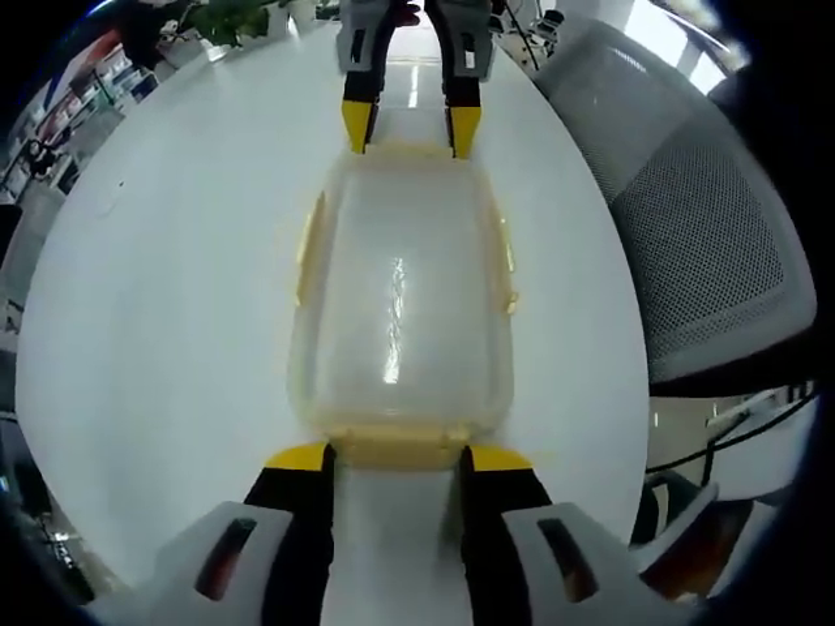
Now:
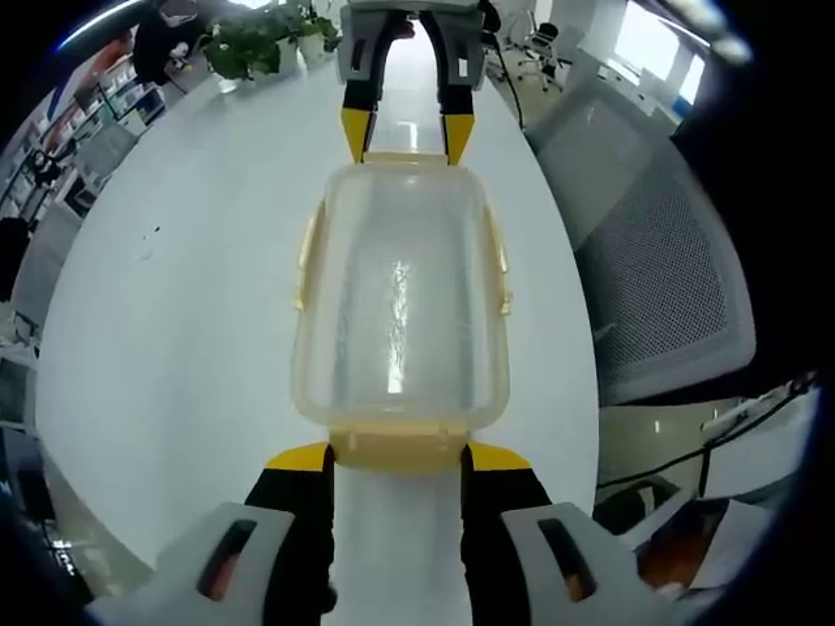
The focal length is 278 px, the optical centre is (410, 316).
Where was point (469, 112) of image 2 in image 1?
moved
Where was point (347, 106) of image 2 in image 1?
moved
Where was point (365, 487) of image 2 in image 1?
hidden
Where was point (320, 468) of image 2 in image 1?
on the gripper
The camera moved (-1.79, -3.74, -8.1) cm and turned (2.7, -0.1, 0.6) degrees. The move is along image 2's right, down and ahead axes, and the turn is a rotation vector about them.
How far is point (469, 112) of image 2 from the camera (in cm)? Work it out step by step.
In image 1: it moved, so can't triangulate
Depth ≈ 14.8 cm
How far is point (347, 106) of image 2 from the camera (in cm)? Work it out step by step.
In image 1: it moved, so can't triangulate
Depth ≈ 14.8 cm
